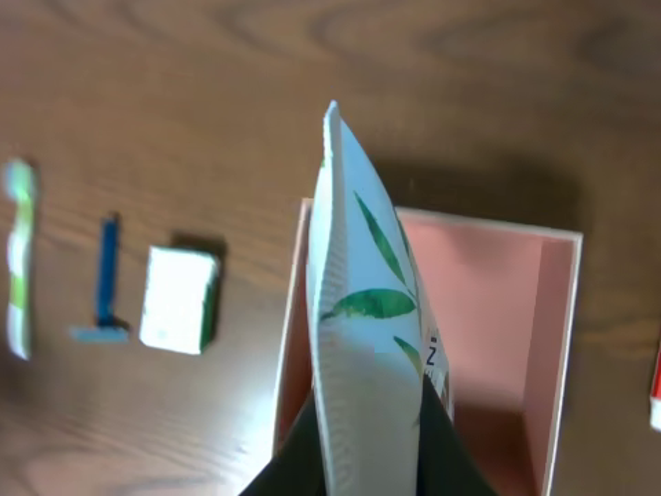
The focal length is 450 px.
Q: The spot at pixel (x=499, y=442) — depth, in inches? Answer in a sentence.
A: The depth of the spot at pixel (x=499, y=442) is 14.5 inches.
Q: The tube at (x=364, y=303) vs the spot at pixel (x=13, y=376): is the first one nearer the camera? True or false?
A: true
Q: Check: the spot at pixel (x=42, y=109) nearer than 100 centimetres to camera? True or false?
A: true
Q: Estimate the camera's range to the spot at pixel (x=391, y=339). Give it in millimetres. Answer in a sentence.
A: The distance from the camera to the spot at pixel (x=391, y=339) is 75 millimetres.
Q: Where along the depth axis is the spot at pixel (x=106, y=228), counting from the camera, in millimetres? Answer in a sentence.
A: The spot at pixel (x=106, y=228) lies at roughly 442 millimetres from the camera.
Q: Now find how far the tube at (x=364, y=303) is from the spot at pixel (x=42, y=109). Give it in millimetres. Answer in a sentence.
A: The spot at pixel (x=42, y=109) and the tube at (x=364, y=303) sit about 505 millimetres from each other.
